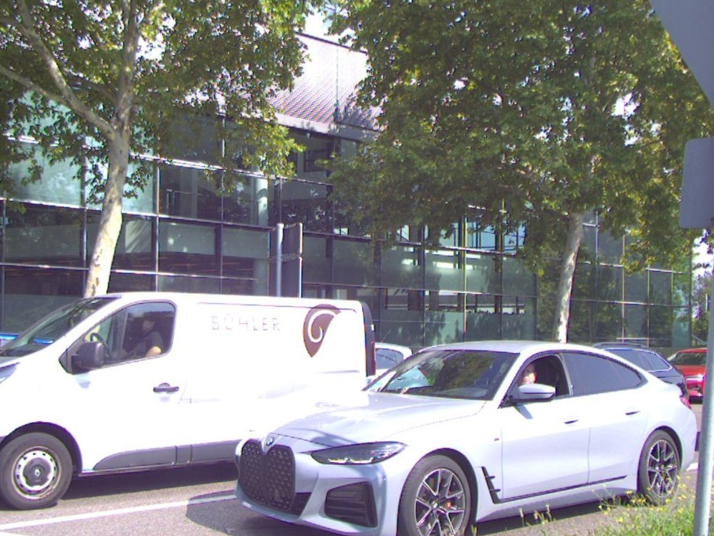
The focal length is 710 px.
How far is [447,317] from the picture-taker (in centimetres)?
4690

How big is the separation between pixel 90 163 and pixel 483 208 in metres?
16.3

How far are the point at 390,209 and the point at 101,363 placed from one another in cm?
1766

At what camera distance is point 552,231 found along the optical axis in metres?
27.5

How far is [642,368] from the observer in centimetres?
716

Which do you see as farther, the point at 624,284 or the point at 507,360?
the point at 624,284

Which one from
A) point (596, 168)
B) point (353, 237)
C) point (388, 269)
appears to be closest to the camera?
point (596, 168)

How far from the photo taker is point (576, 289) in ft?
186

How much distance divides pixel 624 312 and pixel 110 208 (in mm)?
51589

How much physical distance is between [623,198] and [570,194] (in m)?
4.07

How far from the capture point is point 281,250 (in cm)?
1683

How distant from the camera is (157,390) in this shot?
257 inches

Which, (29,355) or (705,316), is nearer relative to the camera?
(29,355)

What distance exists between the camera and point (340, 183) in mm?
20901

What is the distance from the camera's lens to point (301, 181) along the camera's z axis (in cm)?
3298

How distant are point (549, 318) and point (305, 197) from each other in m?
14.7

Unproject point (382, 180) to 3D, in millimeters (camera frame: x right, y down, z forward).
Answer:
(613, -2324, 20375)

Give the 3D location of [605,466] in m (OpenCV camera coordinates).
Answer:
(2.09, 1.64, 6.32)

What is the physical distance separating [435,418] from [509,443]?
75 centimetres

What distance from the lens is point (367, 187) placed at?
2009 cm

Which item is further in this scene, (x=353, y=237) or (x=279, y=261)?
(x=353, y=237)

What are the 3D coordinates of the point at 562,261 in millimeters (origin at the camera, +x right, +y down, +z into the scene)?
(6313, -134, 23480)

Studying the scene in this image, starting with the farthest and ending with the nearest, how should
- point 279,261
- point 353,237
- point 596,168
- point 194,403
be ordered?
point 353,237 → point 596,168 → point 279,261 → point 194,403
